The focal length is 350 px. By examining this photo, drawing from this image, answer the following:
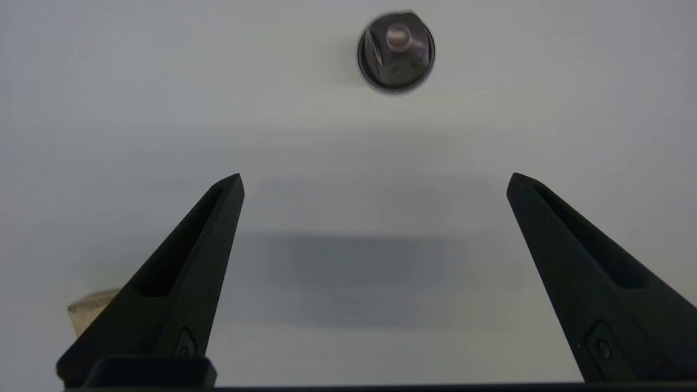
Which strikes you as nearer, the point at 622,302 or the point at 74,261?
the point at 622,302

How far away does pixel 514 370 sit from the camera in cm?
18.4

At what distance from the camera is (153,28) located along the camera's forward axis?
6.48 inches

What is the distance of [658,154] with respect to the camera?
0.162 m

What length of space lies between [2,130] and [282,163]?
0.472ft

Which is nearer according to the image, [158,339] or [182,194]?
[158,339]

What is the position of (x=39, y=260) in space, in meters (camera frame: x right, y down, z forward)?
(-0.169, 0.032, 0.187)

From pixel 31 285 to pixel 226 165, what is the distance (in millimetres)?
131

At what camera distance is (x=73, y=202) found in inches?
7.12

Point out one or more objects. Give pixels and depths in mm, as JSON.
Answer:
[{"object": "coffee capsule", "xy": [397, 51], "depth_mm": 134}]

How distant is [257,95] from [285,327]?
120 mm

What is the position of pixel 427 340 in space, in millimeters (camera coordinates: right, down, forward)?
(38, 73, 183)

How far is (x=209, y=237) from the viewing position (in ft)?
0.296

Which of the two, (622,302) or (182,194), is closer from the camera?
(622,302)

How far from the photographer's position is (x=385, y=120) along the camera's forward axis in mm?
166

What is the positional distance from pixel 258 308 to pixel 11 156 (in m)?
0.148

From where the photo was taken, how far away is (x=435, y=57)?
16.0 cm

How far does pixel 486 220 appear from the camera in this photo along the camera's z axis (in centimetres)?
17.1
